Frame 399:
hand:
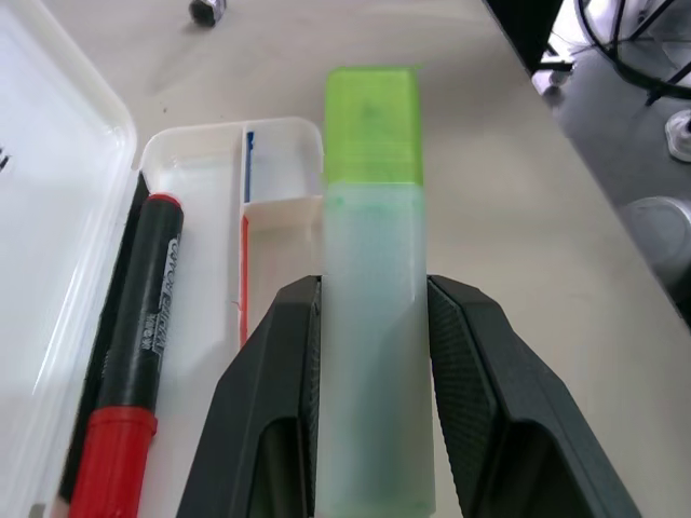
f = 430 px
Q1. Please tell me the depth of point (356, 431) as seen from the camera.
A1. ~8.3 centimetres.

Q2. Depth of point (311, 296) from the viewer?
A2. ~8.7 centimetres.

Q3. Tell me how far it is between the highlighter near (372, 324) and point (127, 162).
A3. ~14.5 centimetres.

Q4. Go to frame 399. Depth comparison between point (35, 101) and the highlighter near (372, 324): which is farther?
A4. Point (35, 101).

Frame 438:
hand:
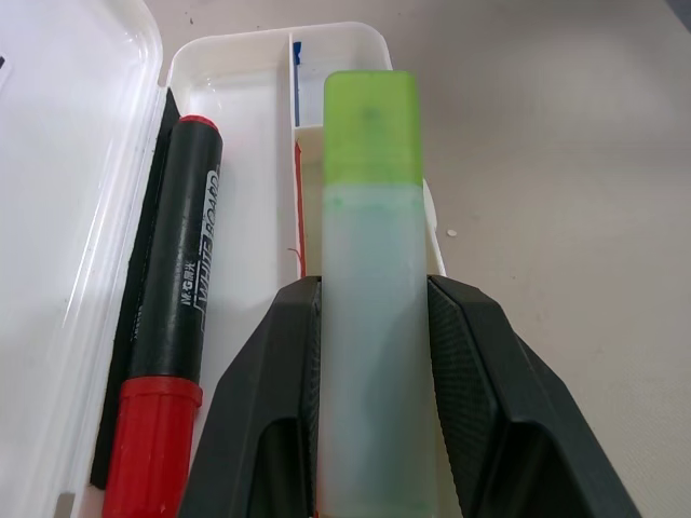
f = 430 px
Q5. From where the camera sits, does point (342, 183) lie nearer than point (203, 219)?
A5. Yep.

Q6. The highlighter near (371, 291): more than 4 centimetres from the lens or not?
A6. Yep.

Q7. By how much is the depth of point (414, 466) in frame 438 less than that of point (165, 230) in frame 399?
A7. 9.6 centimetres.

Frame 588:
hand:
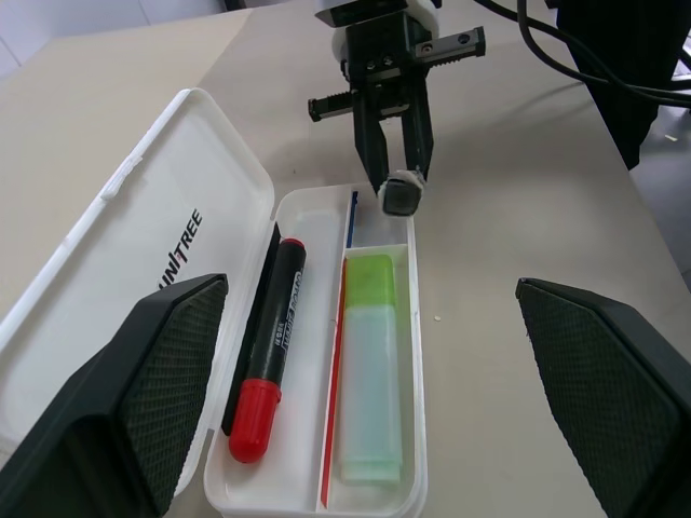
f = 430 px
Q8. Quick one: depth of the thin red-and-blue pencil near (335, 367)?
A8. ~20.7 centimetres.

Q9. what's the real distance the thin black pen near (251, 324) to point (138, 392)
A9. ~16.6 centimetres.

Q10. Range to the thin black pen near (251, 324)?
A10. ~22.6 centimetres.

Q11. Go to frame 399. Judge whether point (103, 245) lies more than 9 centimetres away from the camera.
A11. Yep.

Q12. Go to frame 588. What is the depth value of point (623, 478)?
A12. ~6.5 centimetres.

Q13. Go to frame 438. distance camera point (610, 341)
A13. ~11.8 centimetres.

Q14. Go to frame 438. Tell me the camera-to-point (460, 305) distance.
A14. ~7.6 centimetres.

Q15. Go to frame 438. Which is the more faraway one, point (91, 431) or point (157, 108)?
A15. Point (157, 108).

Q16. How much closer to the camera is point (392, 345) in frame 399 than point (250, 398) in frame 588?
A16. 10.3 centimetres.

